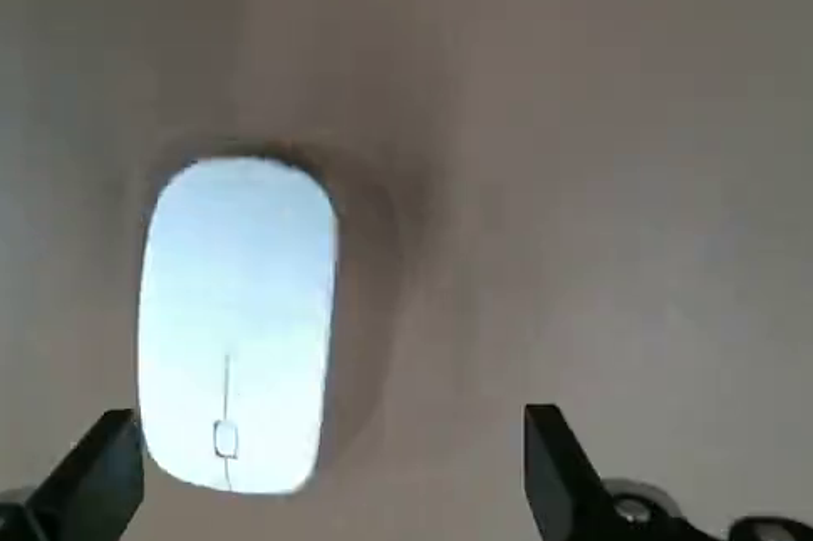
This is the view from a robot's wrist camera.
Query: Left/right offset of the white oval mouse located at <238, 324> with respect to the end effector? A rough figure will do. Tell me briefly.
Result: My estimate is 3 cm to the left.
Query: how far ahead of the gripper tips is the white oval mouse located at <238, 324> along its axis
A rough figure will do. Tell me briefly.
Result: I'd say 3 cm.
